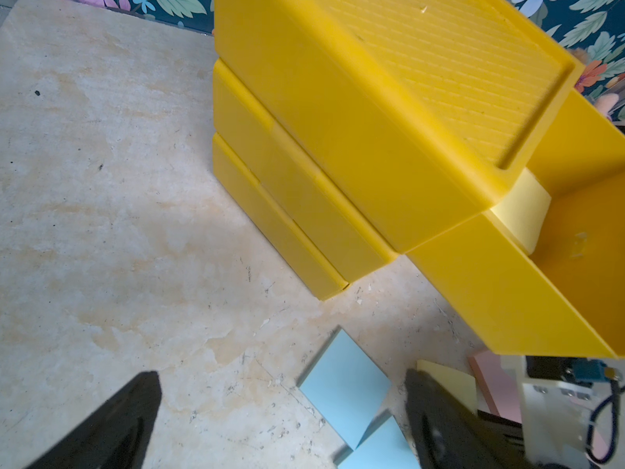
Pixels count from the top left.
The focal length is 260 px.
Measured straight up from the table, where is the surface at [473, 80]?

~22.1 cm

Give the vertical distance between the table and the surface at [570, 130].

~19.2 cm

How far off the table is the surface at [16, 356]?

~0.0 cm

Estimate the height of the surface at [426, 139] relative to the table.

~22.0 cm

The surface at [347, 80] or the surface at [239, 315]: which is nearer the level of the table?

The surface at [239, 315]

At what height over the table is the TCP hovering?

~19.3 cm

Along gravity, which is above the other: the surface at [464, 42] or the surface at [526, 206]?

The surface at [464, 42]

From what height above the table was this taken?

~29.7 cm

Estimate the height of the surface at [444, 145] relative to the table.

~22.2 cm

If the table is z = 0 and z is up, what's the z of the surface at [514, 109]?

~22.1 cm

